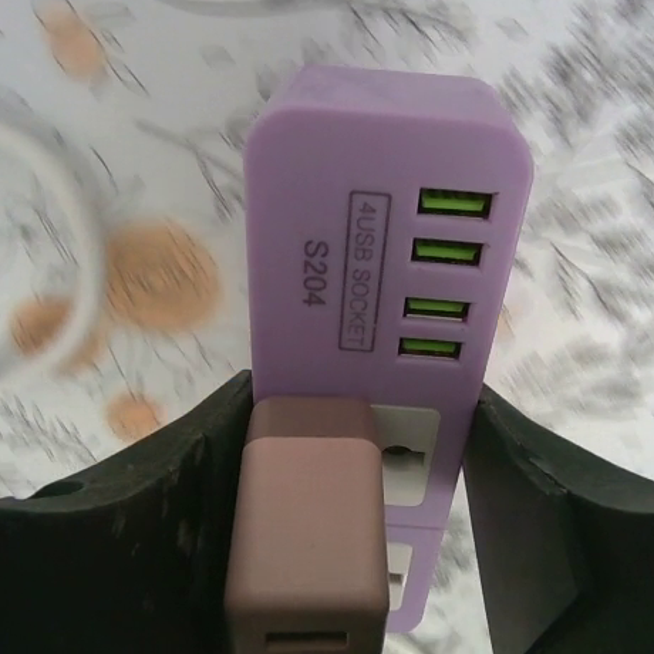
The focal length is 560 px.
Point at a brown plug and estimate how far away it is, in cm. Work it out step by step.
Pixel: (309, 577)
Edges: (233, 526), (384, 526)
Apparent size = 384 - 233 = 151 px
Actual size ≈ 2.5 cm
Depth = focal length * actual size / apparent size = 560 * 2.5 / 151 = 9.3 cm
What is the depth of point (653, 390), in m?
0.197
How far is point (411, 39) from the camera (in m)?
0.145
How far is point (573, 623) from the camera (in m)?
0.069
